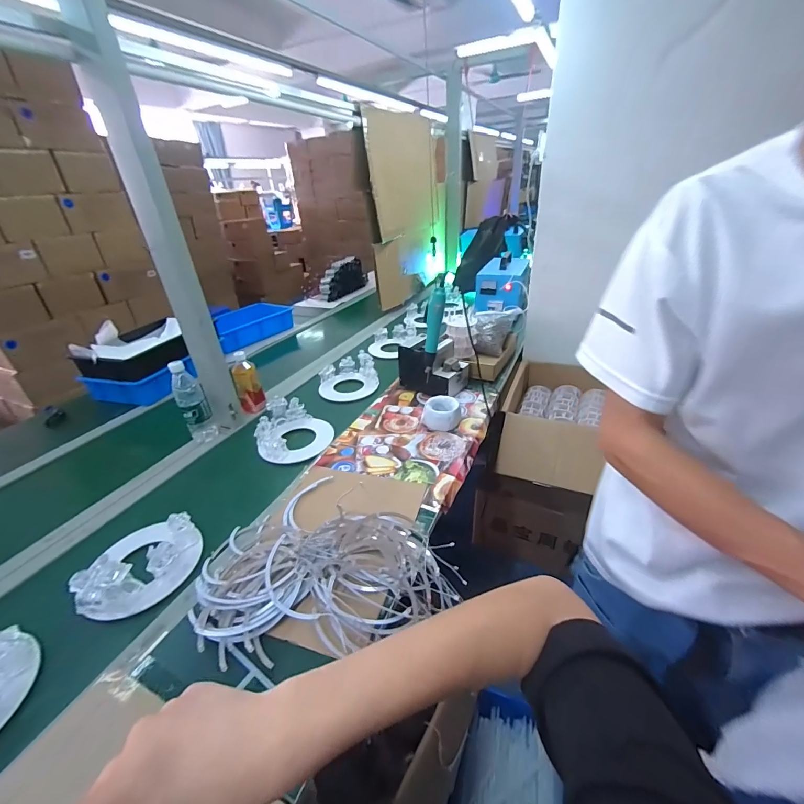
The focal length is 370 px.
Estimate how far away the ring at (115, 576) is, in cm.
66.2
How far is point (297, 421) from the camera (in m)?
0.94
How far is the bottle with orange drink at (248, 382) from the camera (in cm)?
110.2
